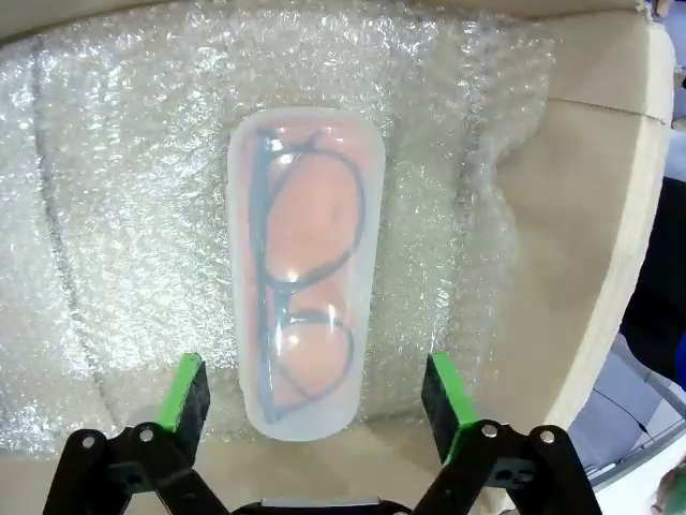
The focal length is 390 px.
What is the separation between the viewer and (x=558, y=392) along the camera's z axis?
0.469 feet

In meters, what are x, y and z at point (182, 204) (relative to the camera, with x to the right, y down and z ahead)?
(-0.070, -0.027, 0.158)

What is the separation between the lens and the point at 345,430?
0.22 metres

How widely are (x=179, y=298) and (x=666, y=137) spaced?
9.08 inches

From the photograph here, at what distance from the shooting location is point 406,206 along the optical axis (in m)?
0.17

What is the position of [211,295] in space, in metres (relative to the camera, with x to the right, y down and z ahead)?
(-0.064, 0.014, 0.179)

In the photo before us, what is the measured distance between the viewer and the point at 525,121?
138 mm

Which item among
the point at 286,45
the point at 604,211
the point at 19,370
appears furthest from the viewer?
the point at 19,370

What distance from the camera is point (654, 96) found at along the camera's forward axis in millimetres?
94

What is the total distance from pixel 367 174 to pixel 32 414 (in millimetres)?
250

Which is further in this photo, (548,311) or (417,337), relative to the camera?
(417,337)

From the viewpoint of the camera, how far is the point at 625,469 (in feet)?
1.80

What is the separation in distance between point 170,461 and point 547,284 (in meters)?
0.15

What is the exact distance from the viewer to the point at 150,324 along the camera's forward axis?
0.18 meters

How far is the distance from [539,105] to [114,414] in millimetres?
275

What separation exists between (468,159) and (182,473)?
0.16 meters

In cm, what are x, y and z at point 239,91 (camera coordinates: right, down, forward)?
(-4.3, -7.1, 14.4)

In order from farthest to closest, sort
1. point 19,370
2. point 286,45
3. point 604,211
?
point 19,370
point 286,45
point 604,211

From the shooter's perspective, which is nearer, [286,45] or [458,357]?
[286,45]

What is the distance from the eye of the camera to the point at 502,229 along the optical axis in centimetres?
16.0

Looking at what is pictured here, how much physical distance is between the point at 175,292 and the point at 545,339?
170 millimetres

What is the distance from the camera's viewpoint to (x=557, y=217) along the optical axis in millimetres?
136

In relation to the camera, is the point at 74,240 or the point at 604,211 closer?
the point at 604,211
